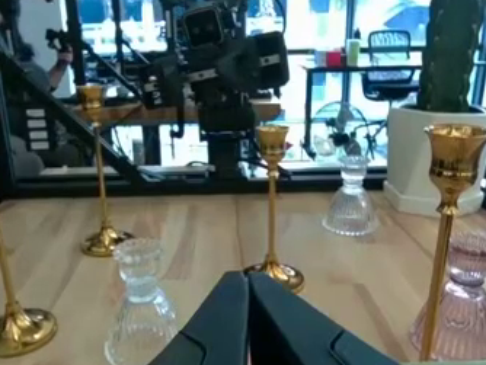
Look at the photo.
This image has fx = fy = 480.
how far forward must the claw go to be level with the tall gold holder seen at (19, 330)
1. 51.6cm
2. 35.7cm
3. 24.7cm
3.

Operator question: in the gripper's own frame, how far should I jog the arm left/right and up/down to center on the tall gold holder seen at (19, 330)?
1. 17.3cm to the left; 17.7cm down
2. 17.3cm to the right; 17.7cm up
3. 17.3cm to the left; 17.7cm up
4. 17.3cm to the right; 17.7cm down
1.

